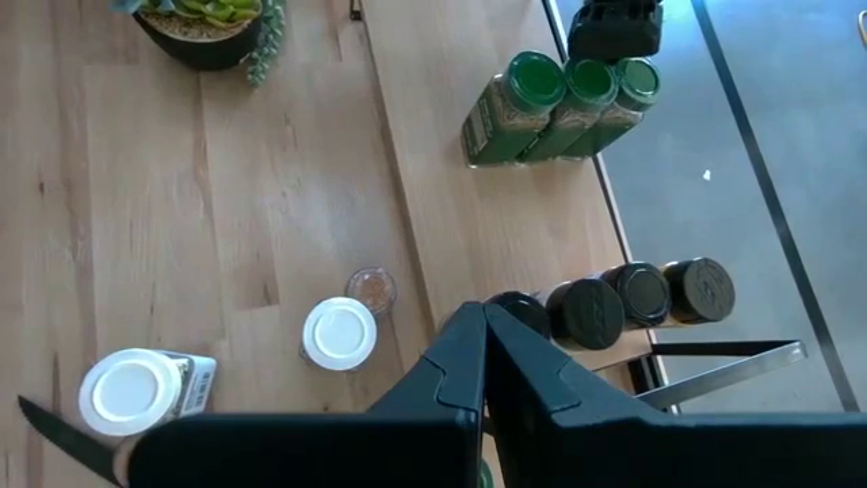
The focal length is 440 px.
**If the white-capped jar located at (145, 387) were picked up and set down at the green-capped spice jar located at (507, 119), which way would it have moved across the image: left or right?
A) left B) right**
B) right

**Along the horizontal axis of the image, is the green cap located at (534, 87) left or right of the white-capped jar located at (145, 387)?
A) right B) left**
A) right

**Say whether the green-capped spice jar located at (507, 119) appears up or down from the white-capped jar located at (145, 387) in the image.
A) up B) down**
A) up

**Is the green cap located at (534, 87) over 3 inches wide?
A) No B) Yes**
A) No

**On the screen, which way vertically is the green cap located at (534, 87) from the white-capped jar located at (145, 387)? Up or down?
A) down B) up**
B) up

